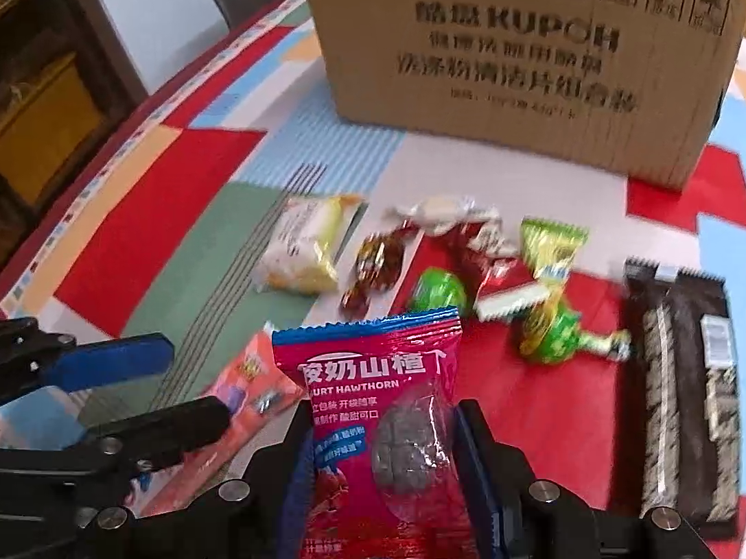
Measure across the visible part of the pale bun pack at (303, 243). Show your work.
Real size ~ 4.9 cm
Edges: (291, 292), (316, 198)
Size in the image = sqrt((316 - 291)**2 + (292 - 198)**2) = 97 px
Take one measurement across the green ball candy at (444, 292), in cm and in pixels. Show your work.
Real size ~ 2.3 cm
Edges: (412, 289), (467, 295)
Size in the image = sqrt((467 - 412)**2 + (295 - 289)**2) = 55 px
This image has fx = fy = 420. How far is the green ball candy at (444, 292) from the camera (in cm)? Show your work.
Depth = focal length * real size / size in the image = 420 * 2.3 / 55 = 17.6 cm
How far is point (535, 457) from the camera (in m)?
0.152
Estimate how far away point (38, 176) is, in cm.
72.7
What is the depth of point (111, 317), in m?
0.226
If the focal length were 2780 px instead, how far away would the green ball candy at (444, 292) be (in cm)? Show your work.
Depth = focal length * real size / size in the image = 2780 * 2.3 / 55 = 116.3 cm
